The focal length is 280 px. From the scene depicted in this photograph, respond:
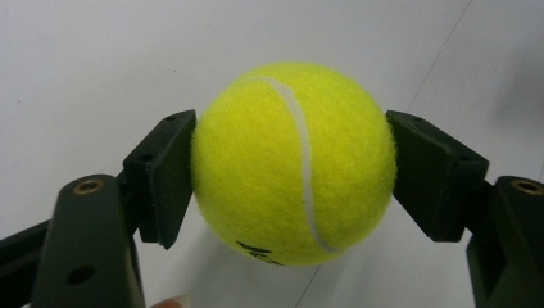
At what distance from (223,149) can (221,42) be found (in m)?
0.13

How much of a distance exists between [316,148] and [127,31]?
173 mm

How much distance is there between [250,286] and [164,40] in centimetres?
16.2

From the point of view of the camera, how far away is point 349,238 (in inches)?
3.39

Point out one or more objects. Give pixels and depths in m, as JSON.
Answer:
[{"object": "ball", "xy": [293, 164], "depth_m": 0.076}]

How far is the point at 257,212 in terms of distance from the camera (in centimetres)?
8.1

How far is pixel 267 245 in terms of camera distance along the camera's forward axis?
85mm

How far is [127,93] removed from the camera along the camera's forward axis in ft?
0.55

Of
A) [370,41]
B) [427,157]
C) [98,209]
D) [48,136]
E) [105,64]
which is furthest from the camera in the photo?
[370,41]

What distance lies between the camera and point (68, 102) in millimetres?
159

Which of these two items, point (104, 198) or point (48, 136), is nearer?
point (104, 198)

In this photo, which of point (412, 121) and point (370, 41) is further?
point (370, 41)

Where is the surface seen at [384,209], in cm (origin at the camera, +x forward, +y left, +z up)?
(9.3, -3.8, -1.9)

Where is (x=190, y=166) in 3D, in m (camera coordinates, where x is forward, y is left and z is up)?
(0.098, 0.029, -0.004)

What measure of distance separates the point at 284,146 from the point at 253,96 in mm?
19

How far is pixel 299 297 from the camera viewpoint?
134 mm

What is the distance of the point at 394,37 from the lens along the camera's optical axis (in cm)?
21.6

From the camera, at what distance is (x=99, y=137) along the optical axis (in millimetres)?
153
